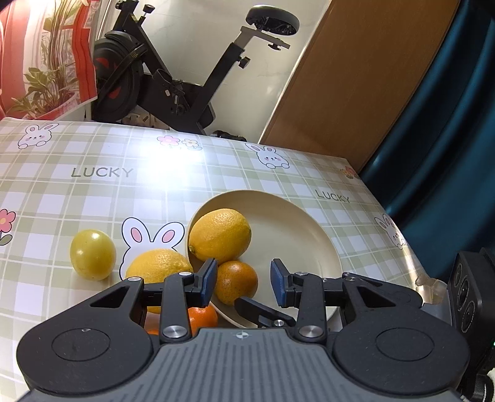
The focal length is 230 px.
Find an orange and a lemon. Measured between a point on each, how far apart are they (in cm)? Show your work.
Orange: pixel (236, 277), depth ~ 19.8 cm
Lemon: pixel (220, 235), depth ~ 21.1 cm
Gap across the image ~ 3.9 cm
Depth gap = 21.1 - 19.8 = 1.3 cm
Straight-line distance = sqrt(gap across the image**2 + depth gap**2) = sqrt(3.9**2 + 1.3**2) = 4.1 cm
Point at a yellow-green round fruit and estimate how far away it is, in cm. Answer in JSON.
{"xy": [93, 253], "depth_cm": 16.4}
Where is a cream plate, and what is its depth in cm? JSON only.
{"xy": [286, 233], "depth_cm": 31.2}
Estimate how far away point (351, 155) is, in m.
0.620
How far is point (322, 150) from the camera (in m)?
0.635
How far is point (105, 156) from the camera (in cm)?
29.6
